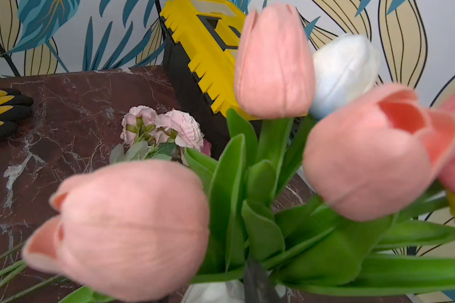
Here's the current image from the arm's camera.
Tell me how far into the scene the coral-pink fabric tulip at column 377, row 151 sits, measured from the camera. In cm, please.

6.4 cm.

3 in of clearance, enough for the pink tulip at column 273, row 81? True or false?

True.

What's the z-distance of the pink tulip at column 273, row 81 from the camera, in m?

0.100 m.

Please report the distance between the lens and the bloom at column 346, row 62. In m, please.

0.102 m.

